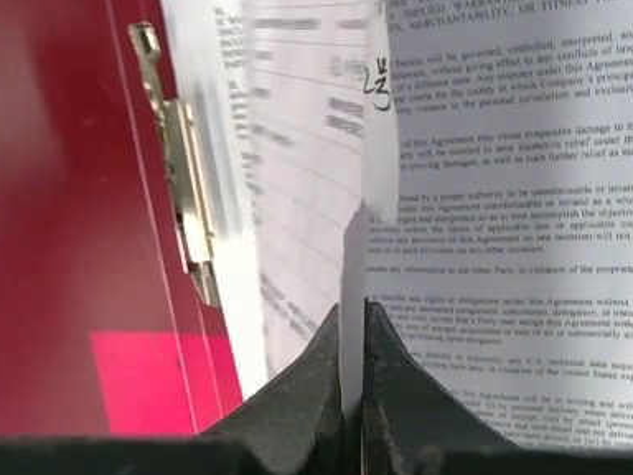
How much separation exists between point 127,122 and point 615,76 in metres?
0.215

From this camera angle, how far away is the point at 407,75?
0.783 ft

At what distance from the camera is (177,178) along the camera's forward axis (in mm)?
282

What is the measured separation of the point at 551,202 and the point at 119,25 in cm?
20.4

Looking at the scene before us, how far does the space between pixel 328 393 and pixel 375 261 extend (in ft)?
0.589

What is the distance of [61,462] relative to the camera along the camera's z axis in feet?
0.113

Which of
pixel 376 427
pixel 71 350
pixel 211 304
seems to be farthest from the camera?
pixel 71 350

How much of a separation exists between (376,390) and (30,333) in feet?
1.133

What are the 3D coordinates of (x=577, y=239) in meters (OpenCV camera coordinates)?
(0.095, 0.001, 0.228)

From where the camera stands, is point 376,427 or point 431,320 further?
point 431,320

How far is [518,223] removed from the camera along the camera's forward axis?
23.6 centimetres

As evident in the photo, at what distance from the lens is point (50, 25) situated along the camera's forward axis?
1.032 ft

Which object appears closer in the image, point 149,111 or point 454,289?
point 454,289

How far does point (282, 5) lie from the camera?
23.2 centimetres

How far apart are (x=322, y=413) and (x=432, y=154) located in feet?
0.566

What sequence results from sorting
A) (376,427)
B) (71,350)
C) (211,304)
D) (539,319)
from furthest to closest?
1. (71,350)
2. (211,304)
3. (539,319)
4. (376,427)

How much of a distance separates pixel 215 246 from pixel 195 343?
59mm

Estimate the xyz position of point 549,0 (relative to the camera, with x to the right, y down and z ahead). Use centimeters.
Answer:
(7.8, -7.9, 20.8)

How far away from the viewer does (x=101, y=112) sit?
31.6 centimetres

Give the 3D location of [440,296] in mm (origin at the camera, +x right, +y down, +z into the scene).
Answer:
(51, 24, 259)

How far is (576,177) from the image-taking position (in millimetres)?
221

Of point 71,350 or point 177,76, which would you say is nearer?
point 177,76

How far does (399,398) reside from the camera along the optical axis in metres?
0.089
